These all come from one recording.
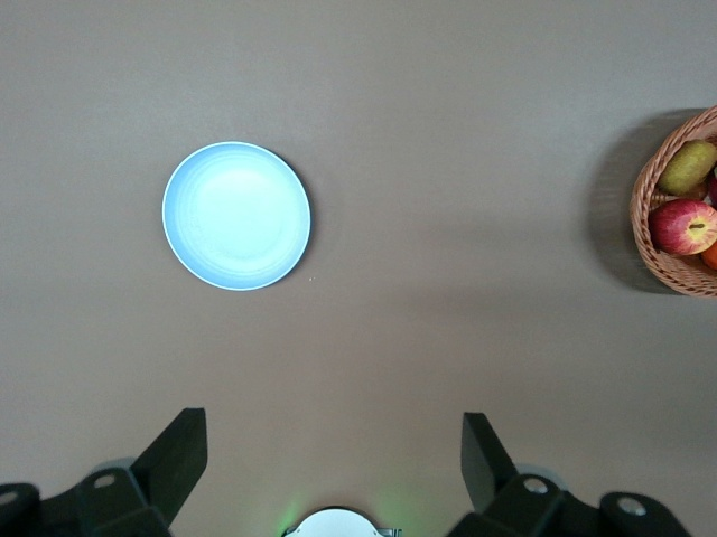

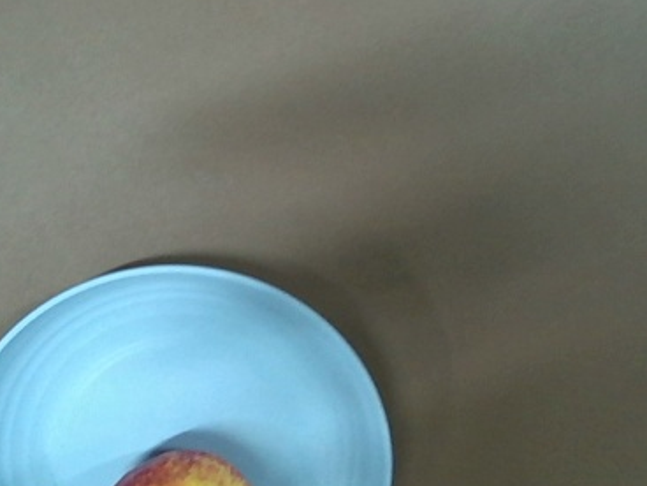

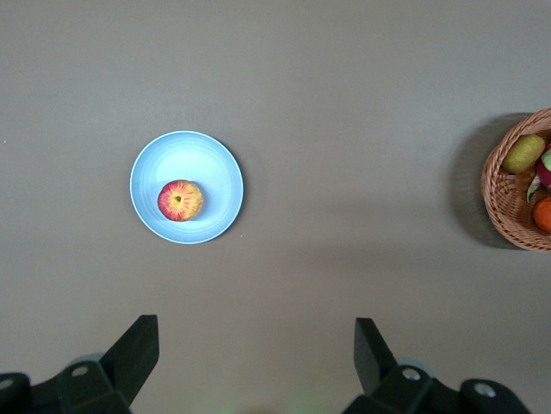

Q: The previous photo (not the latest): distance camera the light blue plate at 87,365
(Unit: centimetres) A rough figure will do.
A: Roughly 31 cm
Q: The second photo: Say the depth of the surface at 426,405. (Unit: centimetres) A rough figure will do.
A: Roughly 34 cm
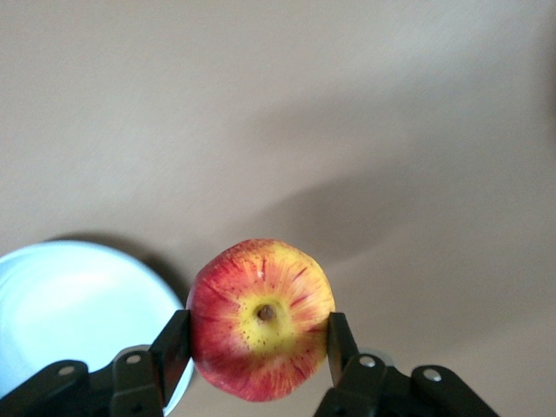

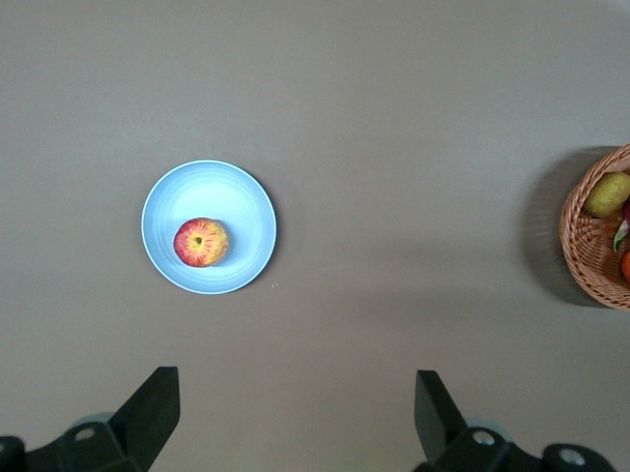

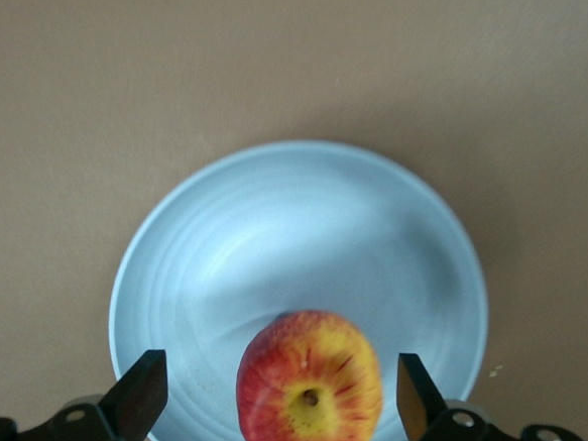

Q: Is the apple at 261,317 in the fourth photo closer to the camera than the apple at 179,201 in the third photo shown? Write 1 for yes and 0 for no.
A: 1
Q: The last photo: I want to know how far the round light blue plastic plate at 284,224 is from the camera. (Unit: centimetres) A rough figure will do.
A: Roughly 22 cm
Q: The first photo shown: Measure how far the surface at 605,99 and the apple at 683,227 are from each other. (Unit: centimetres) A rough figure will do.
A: Roughly 19 cm
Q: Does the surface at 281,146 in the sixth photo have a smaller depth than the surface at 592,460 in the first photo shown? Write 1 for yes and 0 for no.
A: 1
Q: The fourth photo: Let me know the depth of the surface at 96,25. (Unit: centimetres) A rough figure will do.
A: Roughly 26 cm
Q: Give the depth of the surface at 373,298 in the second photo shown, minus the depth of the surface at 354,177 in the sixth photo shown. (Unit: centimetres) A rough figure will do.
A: 12 cm
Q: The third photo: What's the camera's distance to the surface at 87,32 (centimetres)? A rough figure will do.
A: Roughly 56 cm
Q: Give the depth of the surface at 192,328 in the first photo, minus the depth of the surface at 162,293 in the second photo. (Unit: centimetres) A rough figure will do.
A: 34 cm
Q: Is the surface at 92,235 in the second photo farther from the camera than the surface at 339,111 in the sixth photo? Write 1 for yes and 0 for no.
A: 1
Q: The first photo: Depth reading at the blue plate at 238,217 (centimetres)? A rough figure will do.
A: Roughly 60 cm
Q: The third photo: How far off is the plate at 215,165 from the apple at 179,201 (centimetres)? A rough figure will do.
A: Roughly 10 cm
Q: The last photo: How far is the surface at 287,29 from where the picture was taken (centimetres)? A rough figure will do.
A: Roughly 21 cm
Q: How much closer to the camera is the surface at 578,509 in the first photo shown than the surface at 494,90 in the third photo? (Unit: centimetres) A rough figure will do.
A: 49 cm
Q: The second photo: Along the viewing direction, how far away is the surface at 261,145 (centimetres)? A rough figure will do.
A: Roughly 31 cm
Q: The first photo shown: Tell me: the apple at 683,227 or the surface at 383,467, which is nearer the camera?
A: The apple at 683,227
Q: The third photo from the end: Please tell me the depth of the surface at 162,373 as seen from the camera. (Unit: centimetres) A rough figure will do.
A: Roughly 12 cm
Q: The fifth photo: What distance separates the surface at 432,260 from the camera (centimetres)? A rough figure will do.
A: Roughly 62 cm
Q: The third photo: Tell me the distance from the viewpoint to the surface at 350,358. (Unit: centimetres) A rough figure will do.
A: Roughly 67 cm
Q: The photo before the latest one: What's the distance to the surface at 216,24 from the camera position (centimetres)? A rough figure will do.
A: Roughly 58 cm
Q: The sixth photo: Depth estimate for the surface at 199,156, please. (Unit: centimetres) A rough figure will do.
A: Roughly 22 cm
